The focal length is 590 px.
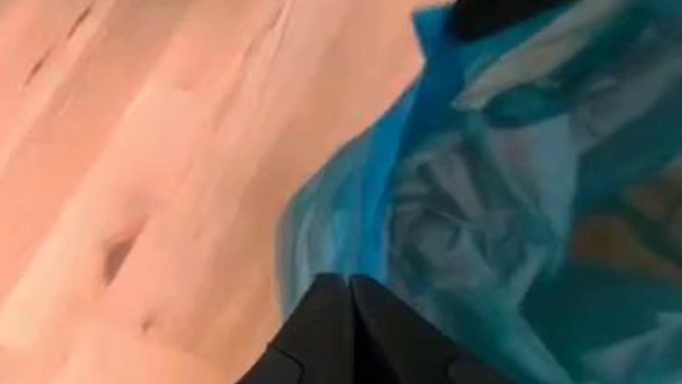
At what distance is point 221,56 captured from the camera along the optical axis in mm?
385

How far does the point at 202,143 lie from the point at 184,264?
0.077 metres

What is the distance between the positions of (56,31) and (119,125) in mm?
73

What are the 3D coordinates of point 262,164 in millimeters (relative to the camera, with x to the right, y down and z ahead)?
(-51, -17, 374)

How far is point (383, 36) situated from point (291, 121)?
97mm

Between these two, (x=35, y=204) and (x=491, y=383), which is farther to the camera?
(x=35, y=204)

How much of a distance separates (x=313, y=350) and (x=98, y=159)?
31.0 cm

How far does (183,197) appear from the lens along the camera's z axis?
13.95 inches

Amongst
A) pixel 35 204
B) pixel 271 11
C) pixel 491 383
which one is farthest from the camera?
pixel 271 11

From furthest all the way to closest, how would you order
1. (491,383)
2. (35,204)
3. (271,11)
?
(271,11) > (35,204) > (491,383)

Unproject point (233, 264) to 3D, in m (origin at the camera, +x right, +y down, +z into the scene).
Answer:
(-0.066, 0.044, 0.353)

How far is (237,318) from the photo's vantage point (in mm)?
345

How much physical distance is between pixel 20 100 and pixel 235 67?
5.27 inches

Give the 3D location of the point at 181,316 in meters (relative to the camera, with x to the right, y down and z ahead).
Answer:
(-0.094, 0.073, 0.336)

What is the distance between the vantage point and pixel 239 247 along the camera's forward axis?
356 millimetres

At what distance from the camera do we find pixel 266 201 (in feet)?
1.209

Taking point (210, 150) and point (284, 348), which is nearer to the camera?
point (284, 348)

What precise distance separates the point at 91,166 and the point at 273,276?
0.129 meters

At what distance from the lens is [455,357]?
7.3 centimetres

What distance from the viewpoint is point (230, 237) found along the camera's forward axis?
35.6 cm

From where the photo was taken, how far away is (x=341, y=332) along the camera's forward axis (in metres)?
0.079

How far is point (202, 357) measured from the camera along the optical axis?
33.4 centimetres
